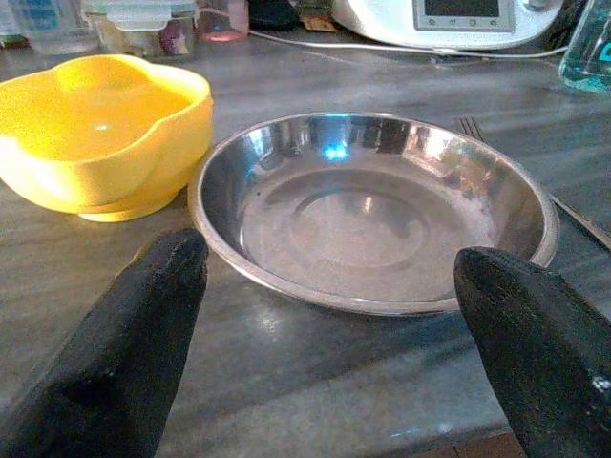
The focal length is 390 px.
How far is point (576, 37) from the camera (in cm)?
41.3
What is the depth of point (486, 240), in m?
0.185
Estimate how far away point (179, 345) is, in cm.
8.1
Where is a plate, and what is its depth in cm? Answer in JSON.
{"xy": [372, 215], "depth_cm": 20.2}
